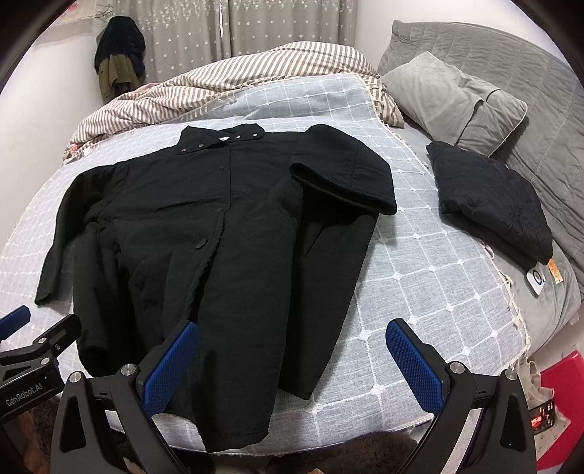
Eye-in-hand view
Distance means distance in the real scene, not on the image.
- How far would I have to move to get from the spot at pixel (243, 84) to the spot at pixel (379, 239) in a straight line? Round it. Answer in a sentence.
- Measured point to point, the spot at pixel (243, 84) and the spot at pixel (379, 239) are 76 cm apart.
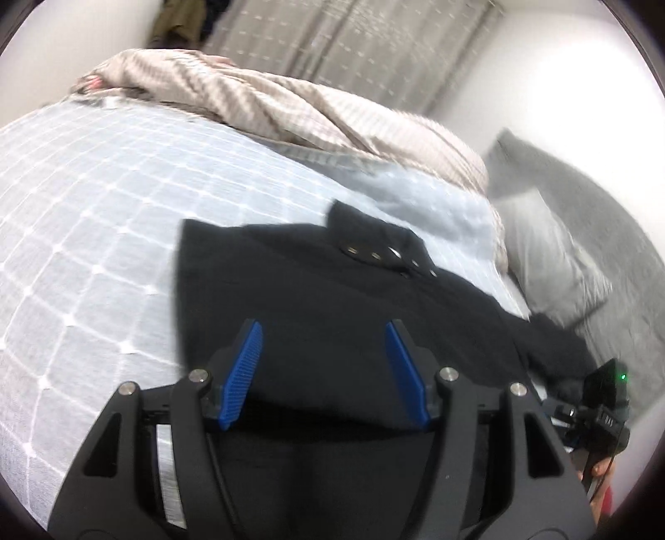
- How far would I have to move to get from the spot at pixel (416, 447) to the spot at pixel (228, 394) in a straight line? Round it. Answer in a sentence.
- Measured point to point, the spot at pixel (416, 447) and the spot at pixel (228, 394) are 22 cm apart.
